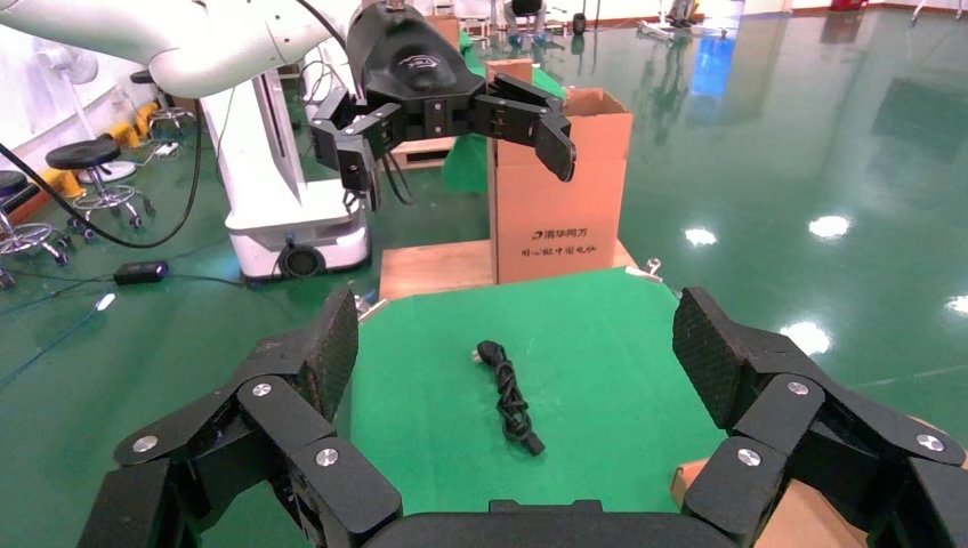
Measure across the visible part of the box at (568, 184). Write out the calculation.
True size ≈ 40.0 cm
Edge pixels: (490, 188), (623, 182)
Size in pixels = √((623 − 490)² + (188 − 182)²) = 133 px
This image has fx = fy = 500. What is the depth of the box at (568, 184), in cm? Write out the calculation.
Distance = focal length × true size ÷ size in pixels = 500 × 40.0 ÷ 133 = 150.4 cm
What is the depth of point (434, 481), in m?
0.63
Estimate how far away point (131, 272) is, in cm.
228.3
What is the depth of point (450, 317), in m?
0.89
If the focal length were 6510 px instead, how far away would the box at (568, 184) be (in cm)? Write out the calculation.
Distance = focal length × true size ÷ size in pixels = 6510 × 40.0 ÷ 133 = 1957.9 cm
